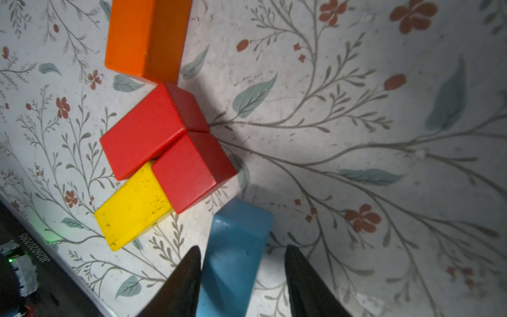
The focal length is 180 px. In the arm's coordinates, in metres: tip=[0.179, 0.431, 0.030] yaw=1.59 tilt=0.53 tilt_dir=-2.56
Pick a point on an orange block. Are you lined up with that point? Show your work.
Orange block: pixel (145, 36)
Going straight down, the gripper lands at: (246, 256)
Offset right in the image ≈ -0.052 m
Offset up in the image ≈ 0.109 m
Image right, in the arm's axes = (cos(yaw), sin(yaw)) = (cos(1.59), sin(1.59)) = (-0.019, 1.000)
Image up, in the arm's axes = (-sin(yaw), cos(yaw)) = (-1.000, -0.019)
Move = offset right × image right + offset up × image up = -0.052 × (-0.019, 1.000) + 0.109 × (-1.000, -0.019) = (-0.108, -0.054) m
Target = tip + move = (0.179, 0.431) + (-0.108, -0.054) = (0.071, 0.377) m
Distance to move = √((-0.108)² + (-0.054)²) = 0.121 m
Lined up (within 0.02 m)? 0.121 ≥ 0.02, so no
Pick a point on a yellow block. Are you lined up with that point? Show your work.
Yellow block: pixel (131, 209)
Going straight down, the gripper lands at: (246, 256)
Offset right in the image ≈ -0.067 m
Offset up in the image ≈ 0.020 m
Image right, in the arm's axes = (cos(yaw), sin(yaw)) = (cos(1.59), sin(1.59)) = (-0.019, 1.000)
Image up, in the arm's axes = (-sin(yaw), cos(yaw)) = (-1.000, -0.019)
Move = offset right × image right + offset up × image up = -0.067 × (-0.019, 1.000) + 0.020 × (-1.000, -0.019) = (-0.019, -0.067) m
Target = tip + move = (0.179, 0.431) + (-0.019, -0.067) = (0.160, 0.364) m
Distance to move = √((-0.019)² + (-0.067)²) = 0.070 m
Lined up (within 0.02 m)? 0.070 ≥ 0.02, so no
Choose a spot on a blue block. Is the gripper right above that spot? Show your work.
Blue block: pixel (233, 255)
Going straight down, the gripper lands at: (246, 256)
Offset right in the image ≈ -0.004 m
Offset up in the image ≈ 0.005 m
Image right, in the arm's axes = (cos(yaw), sin(yaw)) = (cos(1.59), sin(1.59)) = (-0.019, 1.000)
Image up, in the arm's axes = (-sin(yaw), cos(yaw)) = (-1.000, -0.019)
Move = offset right × image right + offset up × image up = -0.004 × (-0.019, 1.000) + 0.005 × (-1.000, -0.019) = (-0.005, -0.004) m
Target = tip + move = (0.179, 0.431) + (-0.005, -0.004) = (0.174, 0.427) m
Distance to move = √((-0.005)² + (-0.004)²) = 0.006 m
Lined up (within 0.02 m)? 0.006 < 0.02, so yes
